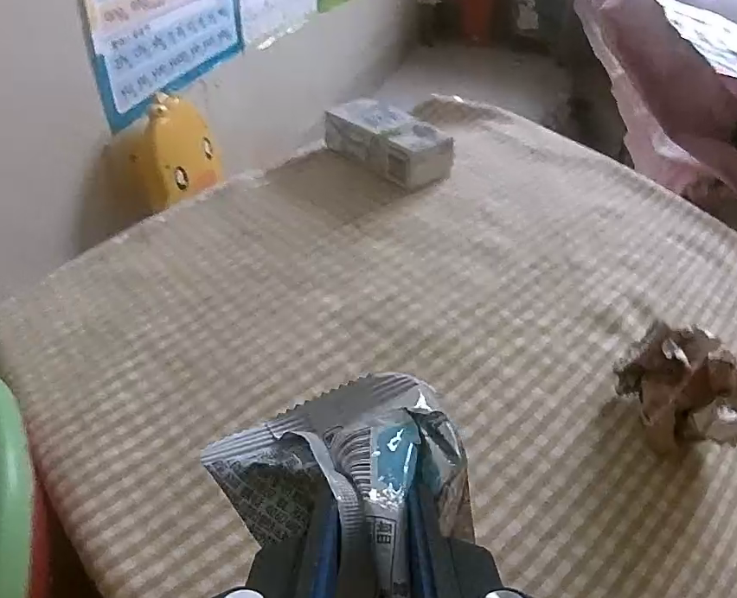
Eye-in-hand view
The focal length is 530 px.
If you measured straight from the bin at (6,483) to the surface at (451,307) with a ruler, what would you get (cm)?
~26.4 centimetres
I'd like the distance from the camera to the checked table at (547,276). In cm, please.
~35.1 centimetres
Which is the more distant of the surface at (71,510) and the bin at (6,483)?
the surface at (71,510)
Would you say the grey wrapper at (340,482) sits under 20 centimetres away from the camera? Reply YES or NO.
YES
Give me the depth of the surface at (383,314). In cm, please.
~32.1 centimetres
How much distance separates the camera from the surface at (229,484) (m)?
~0.134 metres
